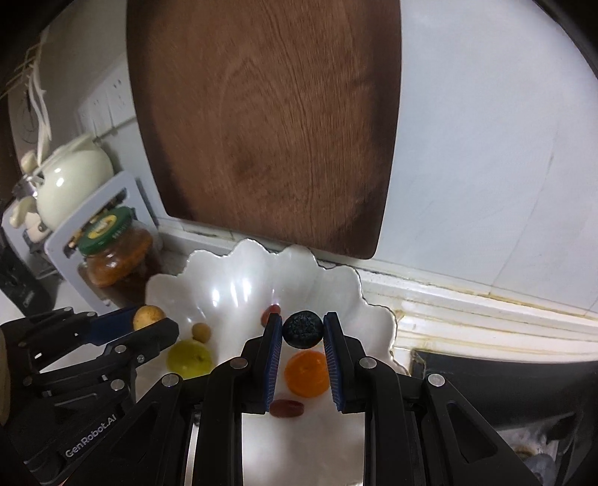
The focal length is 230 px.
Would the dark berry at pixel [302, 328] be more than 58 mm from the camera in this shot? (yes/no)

Yes.

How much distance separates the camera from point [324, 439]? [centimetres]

Estimated at 15.3 cm.

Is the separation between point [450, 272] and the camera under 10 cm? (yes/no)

No.

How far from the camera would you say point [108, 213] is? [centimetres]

Maybe 20.7 cm.

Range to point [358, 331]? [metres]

Roughly 0.208 m from the viewpoint.

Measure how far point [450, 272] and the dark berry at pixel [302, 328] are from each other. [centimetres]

Around 18.8 cm.

